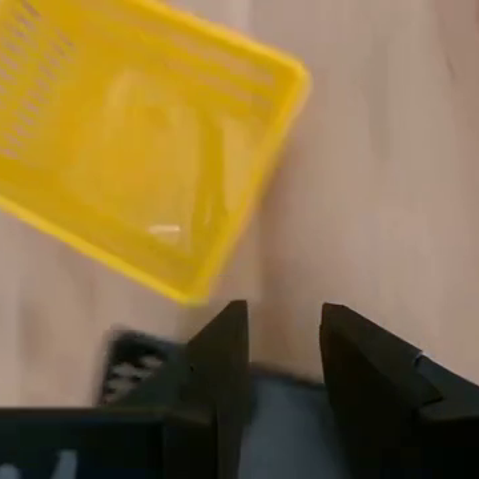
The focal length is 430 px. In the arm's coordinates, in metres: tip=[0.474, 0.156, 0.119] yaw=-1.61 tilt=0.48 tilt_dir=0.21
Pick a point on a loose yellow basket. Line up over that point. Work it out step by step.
Loose yellow basket: pixel (113, 147)
Where the gripper would land: (299, 300)
Offset right in the image ≈ -0.103 m
Offset up in the image ≈ 0.085 m
Image right, in the arm's axes = (cos(yaw), sin(yaw)) = (cos(-1.61), sin(-1.61)) = (-0.039, -0.999)
Image up, in the arm's axes = (-sin(yaw), cos(yaw)) = (0.999, -0.039)
Move = offset right × image right + offset up × image up = -0.103 × (-0.039, -0.999) + 0.085 × (0.999, -0.039) = (0.089, 0.100) m
Target = tip + move = (0.474, 0.156) + (0.089, 0.100) = (0.563, 0.256) m
Distance to move = √(0.089² + 0.100²) = 0.134 m
Lined up already (within 0.02 m)? 0.134 ≥ 0.02, so no
